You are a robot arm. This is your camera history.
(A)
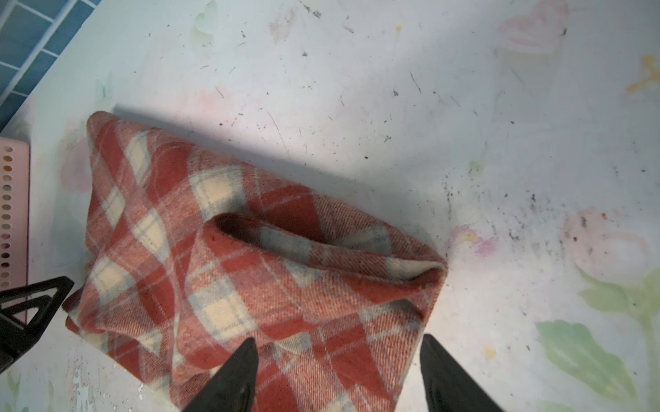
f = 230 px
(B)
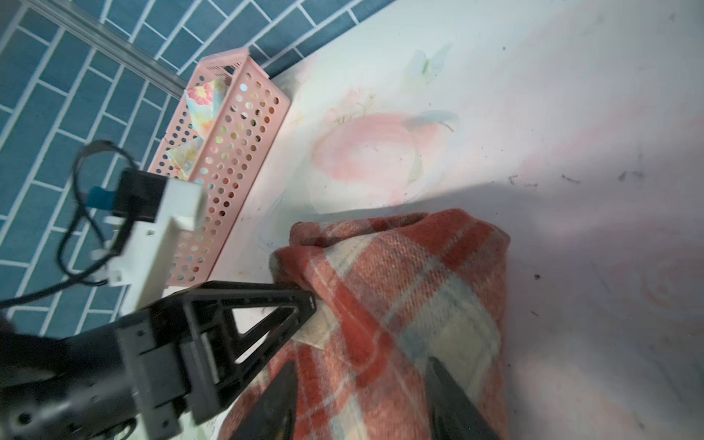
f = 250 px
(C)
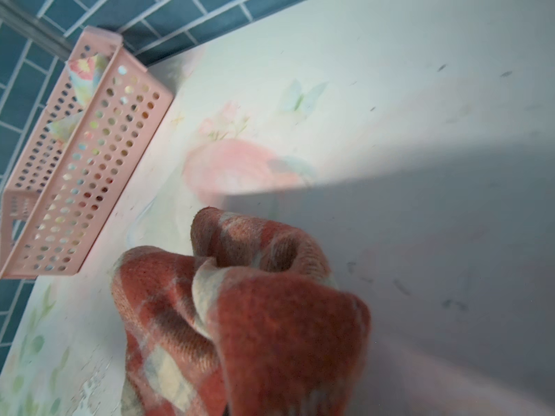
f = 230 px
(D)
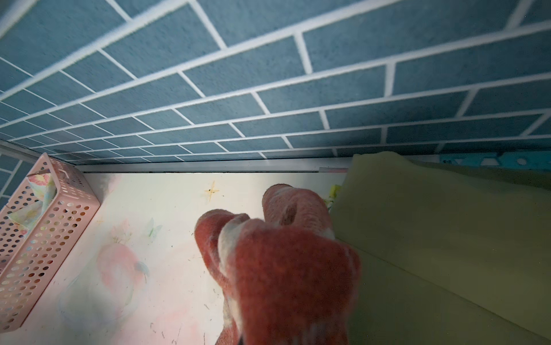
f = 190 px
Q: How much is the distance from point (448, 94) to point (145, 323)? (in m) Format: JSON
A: {"value_m": 0.478}
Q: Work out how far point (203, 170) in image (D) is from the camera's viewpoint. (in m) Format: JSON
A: {"value_m": 0.392}
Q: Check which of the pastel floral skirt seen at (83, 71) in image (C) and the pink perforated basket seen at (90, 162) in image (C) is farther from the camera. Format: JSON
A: {"value": "pastel floral skirt"}
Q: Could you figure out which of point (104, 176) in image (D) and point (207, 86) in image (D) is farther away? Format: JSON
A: {"value": "point (104, 176) in image (D)"}
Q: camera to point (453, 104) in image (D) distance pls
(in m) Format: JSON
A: {"value_m": 0.172}
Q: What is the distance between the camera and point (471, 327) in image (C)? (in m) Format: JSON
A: {"value_m": 0.118}
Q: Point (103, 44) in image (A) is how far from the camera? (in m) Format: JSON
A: {"value_m": 0.321}
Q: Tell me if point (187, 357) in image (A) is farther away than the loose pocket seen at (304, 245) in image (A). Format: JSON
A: {"value": true}
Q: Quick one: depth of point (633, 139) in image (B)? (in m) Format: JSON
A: {"value_m": 0.140}
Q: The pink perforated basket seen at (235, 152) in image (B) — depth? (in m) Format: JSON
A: {"value_m": 0.353}
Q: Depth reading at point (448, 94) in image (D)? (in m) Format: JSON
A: {"value_m": 0.163}
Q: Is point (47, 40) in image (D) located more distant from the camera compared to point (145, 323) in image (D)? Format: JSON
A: {"value": false}
